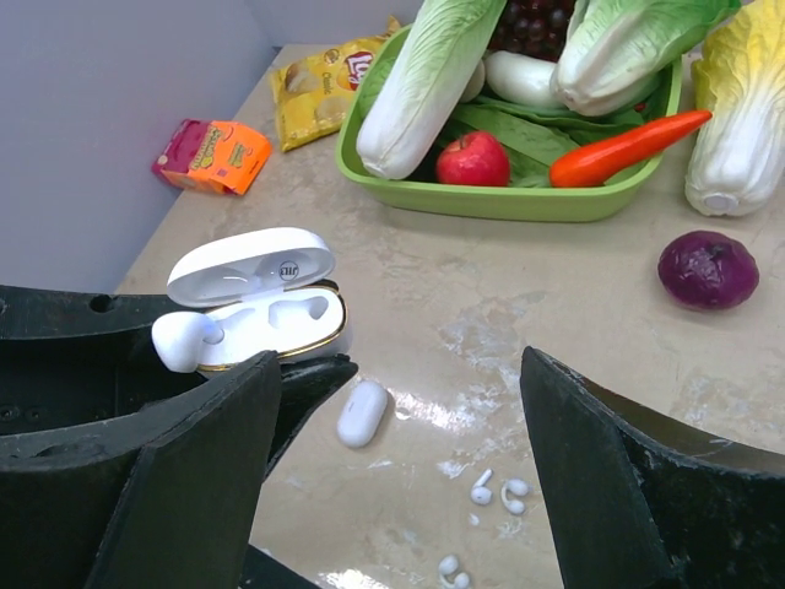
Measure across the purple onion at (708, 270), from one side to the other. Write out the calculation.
Actual size ≈ 6.8 cm
Edges: (708, 231), (708, 309)
Apparent size = 309 - 231 = 78 px
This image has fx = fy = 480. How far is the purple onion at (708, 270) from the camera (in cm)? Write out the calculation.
Depth = focal length * actual size / apparent size = 480 * 6.8 / 78 = 41.8 cm
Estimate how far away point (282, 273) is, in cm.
15.7
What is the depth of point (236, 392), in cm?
10.9
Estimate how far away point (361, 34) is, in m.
0.77
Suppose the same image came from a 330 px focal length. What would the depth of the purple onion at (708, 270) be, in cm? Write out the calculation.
Depth = focal length * actual size / apparent size = 330 * 6.8 / 78 = 28.8 cm
